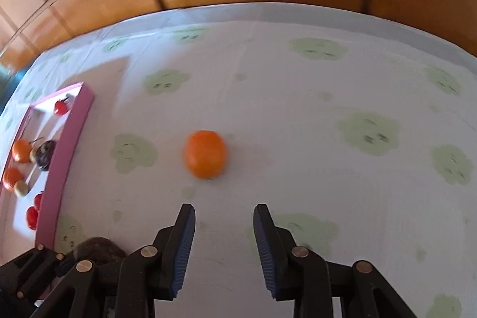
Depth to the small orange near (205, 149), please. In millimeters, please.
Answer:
168 millimeters
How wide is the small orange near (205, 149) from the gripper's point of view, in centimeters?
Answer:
3 centimeters
